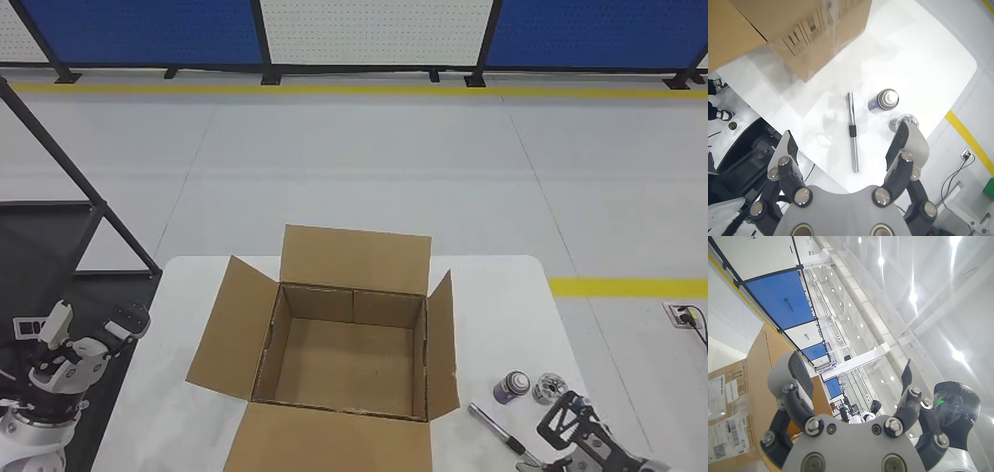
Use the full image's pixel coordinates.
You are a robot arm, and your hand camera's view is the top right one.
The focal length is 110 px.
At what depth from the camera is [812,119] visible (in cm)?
30.9

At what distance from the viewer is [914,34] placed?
316 millimetres

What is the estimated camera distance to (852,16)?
215 mm

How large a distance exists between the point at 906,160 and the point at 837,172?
273 mm

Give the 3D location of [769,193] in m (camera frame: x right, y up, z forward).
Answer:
(-0.053, -0.052, 0.070)

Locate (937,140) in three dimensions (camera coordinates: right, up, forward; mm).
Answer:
(800, -209, 917)

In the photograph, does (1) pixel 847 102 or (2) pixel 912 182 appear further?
(1) pixel 847 102

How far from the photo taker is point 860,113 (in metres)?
0.313

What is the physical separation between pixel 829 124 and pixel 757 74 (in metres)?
0.262

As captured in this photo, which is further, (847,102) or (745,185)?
(745,185)

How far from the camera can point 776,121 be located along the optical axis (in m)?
0.305

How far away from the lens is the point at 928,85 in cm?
31.4

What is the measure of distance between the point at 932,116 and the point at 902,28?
0.290 metres

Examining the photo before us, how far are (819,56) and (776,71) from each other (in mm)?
153

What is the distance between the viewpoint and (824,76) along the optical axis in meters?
0.312

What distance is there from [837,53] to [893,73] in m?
0.176

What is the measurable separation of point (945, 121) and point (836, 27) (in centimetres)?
117.1

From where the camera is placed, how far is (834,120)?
31.1 cm

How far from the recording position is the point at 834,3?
16.2cm

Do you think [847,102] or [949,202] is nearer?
[847,102]

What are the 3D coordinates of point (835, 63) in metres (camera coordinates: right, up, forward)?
(-0.038, 0.156, 0.313)

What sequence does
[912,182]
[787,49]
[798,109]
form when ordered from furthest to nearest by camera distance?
[798,109], [787,49], [912,182]

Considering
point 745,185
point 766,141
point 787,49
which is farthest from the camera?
point 766,141
